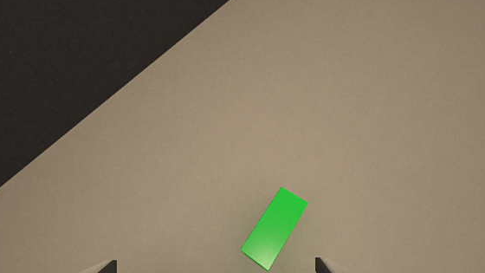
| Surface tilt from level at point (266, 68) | 0 deg |
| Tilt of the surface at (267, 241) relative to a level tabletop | 0 deg |
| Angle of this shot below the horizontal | 59 deg |
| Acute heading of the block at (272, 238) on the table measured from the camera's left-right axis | 55 deg |
